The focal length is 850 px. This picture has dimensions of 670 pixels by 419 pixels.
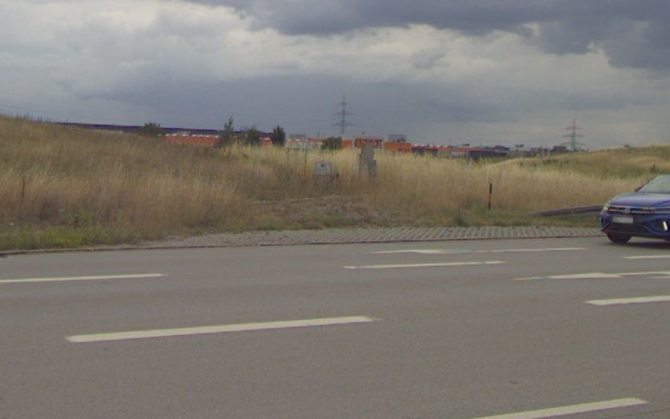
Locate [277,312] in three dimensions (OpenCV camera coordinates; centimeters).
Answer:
(-58, 95, 827)

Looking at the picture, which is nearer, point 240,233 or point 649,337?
point 649,337

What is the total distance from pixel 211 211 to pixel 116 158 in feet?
29.3

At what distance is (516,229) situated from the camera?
20.1m

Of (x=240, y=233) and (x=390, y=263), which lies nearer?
(x=390, y=263)

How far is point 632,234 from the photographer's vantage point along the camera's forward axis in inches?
786

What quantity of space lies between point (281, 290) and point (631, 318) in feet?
11.5

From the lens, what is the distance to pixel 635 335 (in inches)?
316

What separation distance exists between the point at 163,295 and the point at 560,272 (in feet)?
19.3

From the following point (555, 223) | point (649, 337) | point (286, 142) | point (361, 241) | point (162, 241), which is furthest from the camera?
point (286, 142)

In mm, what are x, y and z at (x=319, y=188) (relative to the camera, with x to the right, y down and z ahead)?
(-554, -667, 27490)

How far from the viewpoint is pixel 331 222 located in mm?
19979

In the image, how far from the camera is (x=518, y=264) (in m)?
13.2

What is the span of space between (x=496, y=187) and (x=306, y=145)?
933 cm

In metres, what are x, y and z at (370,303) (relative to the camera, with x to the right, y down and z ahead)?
(0.33, 0.92, 8.99)

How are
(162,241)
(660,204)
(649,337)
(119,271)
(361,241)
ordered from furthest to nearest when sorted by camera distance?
(660,204), (361,241), (162,241), (119,271), (649,337)

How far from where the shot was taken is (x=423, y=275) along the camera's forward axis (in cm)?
1137

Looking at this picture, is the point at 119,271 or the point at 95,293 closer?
the point at 95,293

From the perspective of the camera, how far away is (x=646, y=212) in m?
19.3

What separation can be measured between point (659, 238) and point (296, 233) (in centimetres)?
764

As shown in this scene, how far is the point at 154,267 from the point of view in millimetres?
11192

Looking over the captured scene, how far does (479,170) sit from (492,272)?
2024cm

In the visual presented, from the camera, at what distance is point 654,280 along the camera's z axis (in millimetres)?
11828
